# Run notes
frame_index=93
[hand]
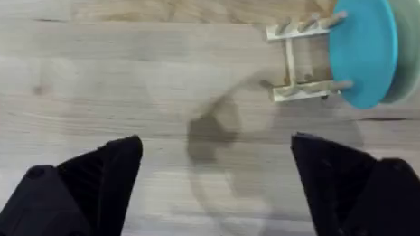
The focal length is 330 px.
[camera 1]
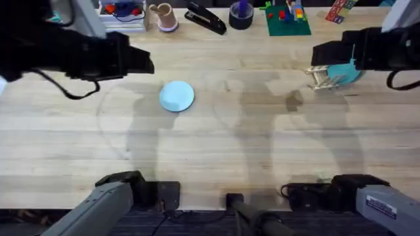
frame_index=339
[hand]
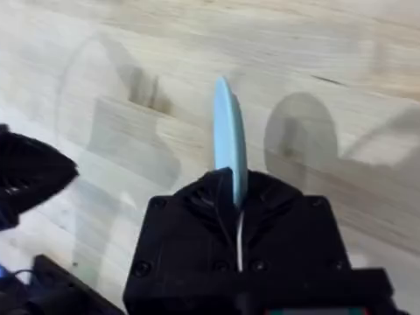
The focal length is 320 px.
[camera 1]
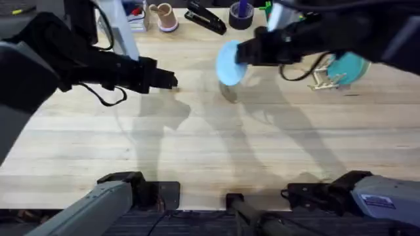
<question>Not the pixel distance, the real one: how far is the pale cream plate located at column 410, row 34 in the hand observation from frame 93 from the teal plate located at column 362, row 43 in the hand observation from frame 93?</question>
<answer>4.1 centimetres</answer>
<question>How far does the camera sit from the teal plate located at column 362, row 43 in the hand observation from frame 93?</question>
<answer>29.8 centimetres</answer>
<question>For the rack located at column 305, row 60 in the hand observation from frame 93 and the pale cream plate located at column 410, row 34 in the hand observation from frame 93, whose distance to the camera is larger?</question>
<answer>The rack</answer>
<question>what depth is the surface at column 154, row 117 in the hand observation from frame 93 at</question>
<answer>39.1 centimetres</answer>
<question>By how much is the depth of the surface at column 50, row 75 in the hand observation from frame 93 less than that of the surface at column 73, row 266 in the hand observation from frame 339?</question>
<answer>11.7 centimetres</answer>
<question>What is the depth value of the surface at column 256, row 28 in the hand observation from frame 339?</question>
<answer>35.2 centimetres</answer>
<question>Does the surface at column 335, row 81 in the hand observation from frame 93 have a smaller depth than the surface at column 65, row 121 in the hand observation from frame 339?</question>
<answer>Yes</answer>
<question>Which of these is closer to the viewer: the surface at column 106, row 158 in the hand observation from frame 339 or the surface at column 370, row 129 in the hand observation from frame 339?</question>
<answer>The surface at column 370, row 129 in the hand observation from frame 339</answer>
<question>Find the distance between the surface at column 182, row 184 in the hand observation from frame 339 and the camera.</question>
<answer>41.1 centimetres</answer>
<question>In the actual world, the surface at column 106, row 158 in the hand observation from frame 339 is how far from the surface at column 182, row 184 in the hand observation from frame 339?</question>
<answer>13.5 centimetres</answer>
